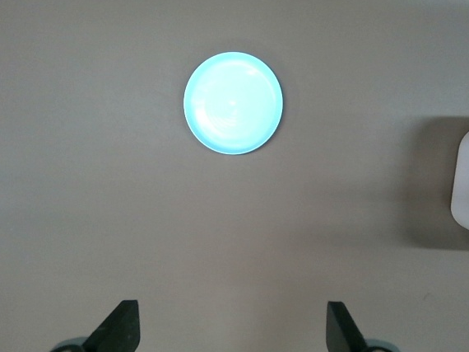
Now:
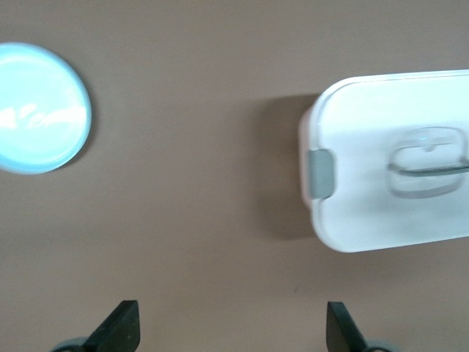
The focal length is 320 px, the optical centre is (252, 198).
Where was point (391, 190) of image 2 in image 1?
out of view
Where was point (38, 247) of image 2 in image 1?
[212, 216]
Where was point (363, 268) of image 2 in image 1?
out of view
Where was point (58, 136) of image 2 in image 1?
[251, 127]
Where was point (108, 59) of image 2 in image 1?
[303, 70]
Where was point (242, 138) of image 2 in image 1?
[402, 148]
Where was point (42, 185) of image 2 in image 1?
[228, 166]
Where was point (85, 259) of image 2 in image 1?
[247, 233]
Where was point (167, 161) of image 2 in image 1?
[333, 160]
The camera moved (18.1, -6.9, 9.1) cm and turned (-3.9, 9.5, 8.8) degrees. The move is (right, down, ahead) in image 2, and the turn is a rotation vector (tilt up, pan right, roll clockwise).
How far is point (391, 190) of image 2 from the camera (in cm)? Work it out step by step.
In image 1: out of view, so can't triangulate
Depth by eye ≈ 44.1 cm
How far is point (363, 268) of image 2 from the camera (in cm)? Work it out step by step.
In image 1: out of view, so can't triangulate
Depth by eye ≈ 63.6 cm
